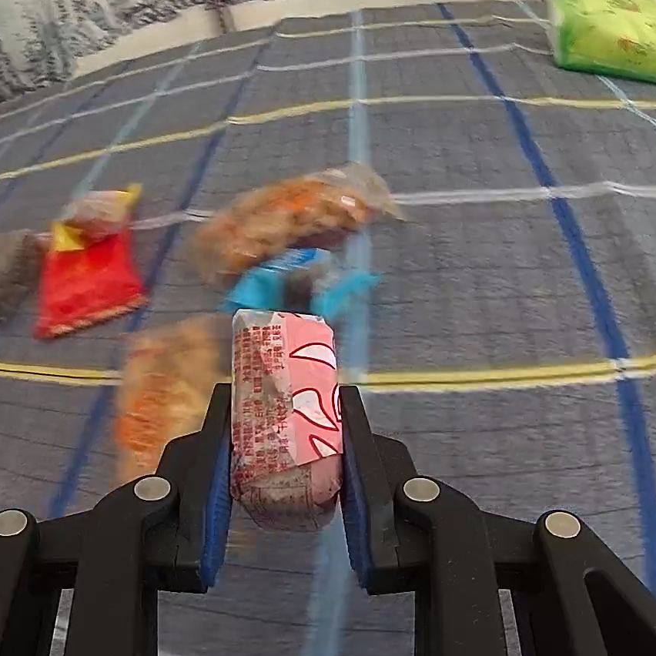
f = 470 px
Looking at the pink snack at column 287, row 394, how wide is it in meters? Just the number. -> 0.024
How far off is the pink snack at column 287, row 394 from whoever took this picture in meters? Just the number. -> 0.104
